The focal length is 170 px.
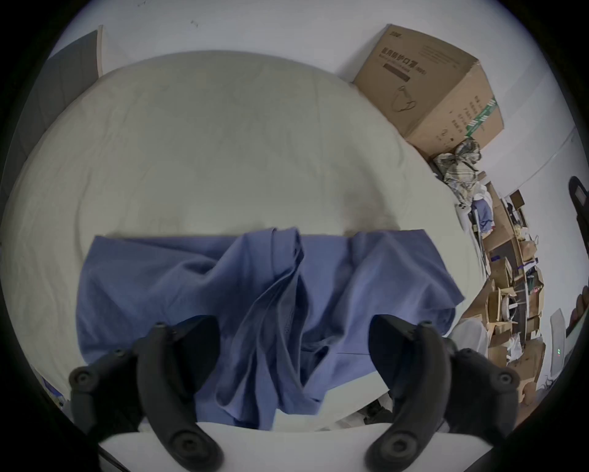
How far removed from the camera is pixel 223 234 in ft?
0.519

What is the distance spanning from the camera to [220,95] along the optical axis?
0.247 meters

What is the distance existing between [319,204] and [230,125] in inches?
7.18

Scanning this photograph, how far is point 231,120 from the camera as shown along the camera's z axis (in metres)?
0.223

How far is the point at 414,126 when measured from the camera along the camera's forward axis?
0.465 meters

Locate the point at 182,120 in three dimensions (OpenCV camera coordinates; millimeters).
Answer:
(-175, -180, 193)

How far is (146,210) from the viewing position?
136 mm

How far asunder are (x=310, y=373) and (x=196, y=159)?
25.9cm

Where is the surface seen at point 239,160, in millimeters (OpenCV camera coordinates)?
(-69, -95, 197)

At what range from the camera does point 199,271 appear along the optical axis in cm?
13.3

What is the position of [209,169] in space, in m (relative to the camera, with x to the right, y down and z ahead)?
(-0.100, -0.078, 0.178)

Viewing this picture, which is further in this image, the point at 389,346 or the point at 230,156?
the point at 230,156

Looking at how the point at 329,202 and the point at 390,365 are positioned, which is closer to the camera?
the point at 390,365

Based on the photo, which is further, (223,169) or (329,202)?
(329,202)

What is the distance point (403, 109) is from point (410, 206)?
53.0 centimetres

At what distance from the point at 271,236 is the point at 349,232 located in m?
0.110

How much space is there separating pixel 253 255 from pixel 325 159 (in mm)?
193

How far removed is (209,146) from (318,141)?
0.177 metres

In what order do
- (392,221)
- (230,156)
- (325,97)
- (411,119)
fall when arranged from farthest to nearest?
(411,119), (325,97), (392,221), (230,156)

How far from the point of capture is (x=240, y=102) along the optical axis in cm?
25.3

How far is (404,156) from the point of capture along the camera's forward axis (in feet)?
1.350

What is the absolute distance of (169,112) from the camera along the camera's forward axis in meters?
0.193

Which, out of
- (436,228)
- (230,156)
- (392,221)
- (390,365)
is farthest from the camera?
(436,228)
